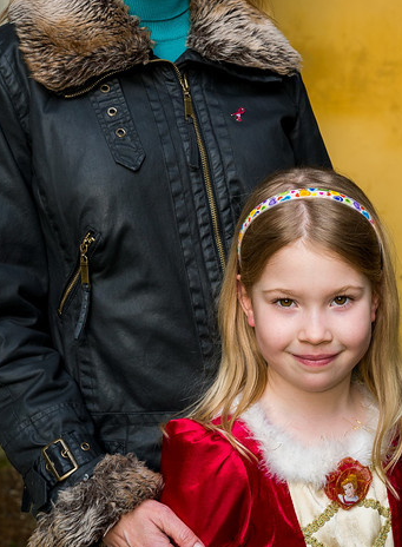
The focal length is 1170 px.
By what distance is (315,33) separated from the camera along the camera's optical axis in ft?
18.5

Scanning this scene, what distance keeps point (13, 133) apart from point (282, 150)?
1.85 feet

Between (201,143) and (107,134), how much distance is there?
0.62ft

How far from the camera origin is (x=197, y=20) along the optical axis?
7.80 ft

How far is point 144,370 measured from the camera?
2.24 meters

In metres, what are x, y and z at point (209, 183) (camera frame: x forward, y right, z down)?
(2.28, 0.02, -0.18)

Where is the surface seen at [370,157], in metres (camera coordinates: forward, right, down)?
(5.65, 0.82, -0.56)

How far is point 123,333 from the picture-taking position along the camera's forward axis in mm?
2223

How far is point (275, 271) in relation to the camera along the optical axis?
6.90ft

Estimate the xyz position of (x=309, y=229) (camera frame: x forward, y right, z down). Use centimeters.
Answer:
(210, 19, -8)

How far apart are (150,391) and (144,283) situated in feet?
0.69

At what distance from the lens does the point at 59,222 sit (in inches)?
86.2

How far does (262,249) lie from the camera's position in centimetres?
212

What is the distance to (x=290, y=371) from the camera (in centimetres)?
210

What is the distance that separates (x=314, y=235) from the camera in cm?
209

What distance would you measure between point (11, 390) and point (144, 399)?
0.26 meters

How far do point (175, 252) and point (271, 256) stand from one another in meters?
0.22

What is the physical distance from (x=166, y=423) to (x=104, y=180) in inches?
18.3
